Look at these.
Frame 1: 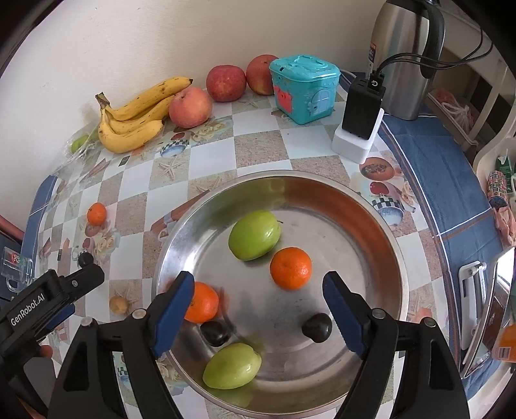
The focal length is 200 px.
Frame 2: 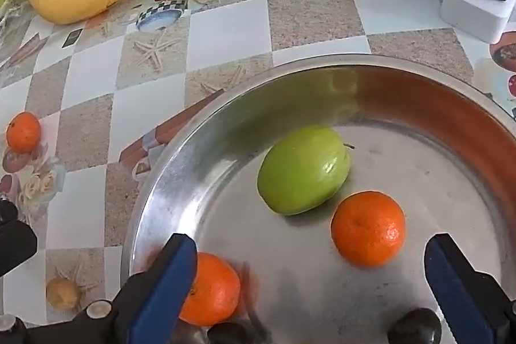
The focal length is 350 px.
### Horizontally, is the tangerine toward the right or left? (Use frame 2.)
Left

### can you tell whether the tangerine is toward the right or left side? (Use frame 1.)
Left

